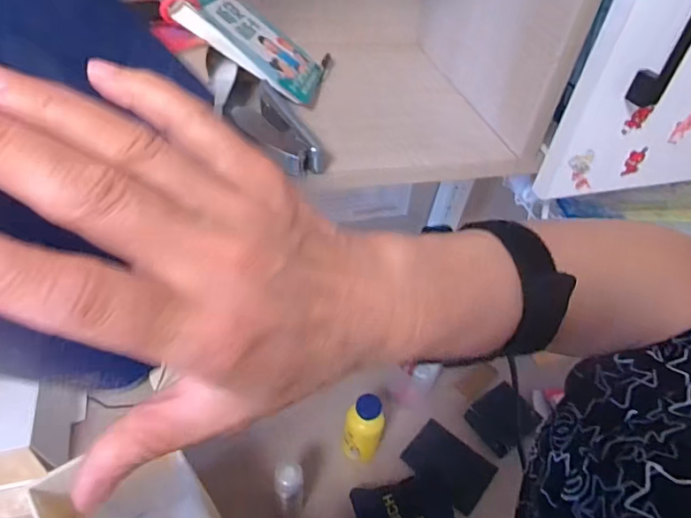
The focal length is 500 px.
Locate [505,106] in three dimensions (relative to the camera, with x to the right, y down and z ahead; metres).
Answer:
(0.153, -0.146, 0.479)

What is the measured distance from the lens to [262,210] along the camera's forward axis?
16.6cm

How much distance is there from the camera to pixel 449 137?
47.9 centimetres

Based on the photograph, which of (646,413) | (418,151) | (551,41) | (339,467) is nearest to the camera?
(646,413)

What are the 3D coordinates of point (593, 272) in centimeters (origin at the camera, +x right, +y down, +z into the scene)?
(13.1, 0.7, 26.6)

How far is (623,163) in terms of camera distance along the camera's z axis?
1.510 feet

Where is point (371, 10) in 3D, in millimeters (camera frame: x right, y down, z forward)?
(31, -305, 615)

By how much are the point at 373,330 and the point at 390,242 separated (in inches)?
1.48

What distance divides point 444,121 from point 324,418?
0.503 m

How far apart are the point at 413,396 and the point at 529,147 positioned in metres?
0.495

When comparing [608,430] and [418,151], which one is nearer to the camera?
[608,430]

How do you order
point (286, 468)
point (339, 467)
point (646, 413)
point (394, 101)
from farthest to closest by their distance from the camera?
point (339, 467) > point (286, 468) > point (394, 101) > point (646, 413)

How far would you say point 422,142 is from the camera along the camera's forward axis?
1.553 feet

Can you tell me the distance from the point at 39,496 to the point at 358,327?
0.529 m

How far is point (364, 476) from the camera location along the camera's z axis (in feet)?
2.435

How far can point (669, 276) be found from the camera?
0.258 meters

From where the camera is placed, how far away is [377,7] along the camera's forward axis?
616 mm

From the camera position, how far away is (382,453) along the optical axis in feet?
2.457

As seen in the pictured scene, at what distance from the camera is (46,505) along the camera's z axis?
1.726ft

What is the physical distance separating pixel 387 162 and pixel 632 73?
20.0 cm

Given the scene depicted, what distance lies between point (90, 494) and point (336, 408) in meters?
0.664

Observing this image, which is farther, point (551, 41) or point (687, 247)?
point (551, 41)

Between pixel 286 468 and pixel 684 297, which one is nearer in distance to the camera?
pixel 684 297
